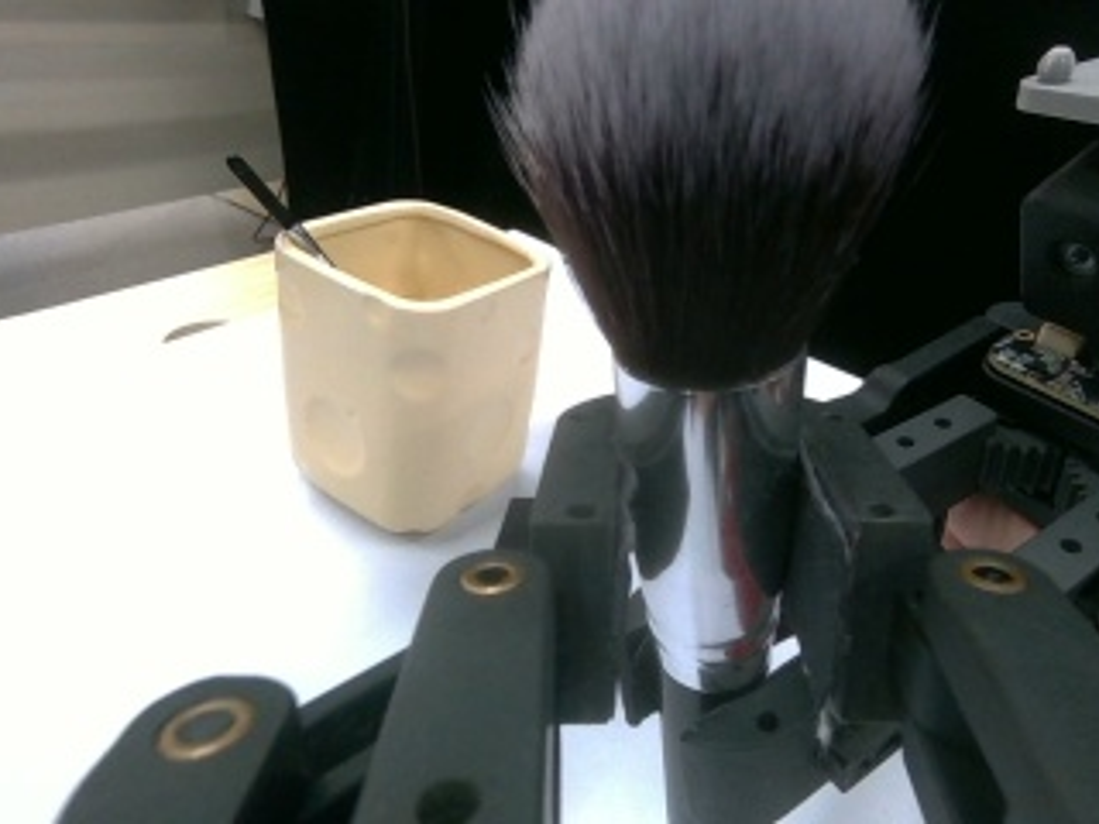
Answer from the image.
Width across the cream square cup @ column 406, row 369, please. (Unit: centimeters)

9.5 cm.

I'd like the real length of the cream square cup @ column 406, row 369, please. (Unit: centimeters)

13.7 cm.

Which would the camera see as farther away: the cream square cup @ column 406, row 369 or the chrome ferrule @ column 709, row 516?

The cream square cup.

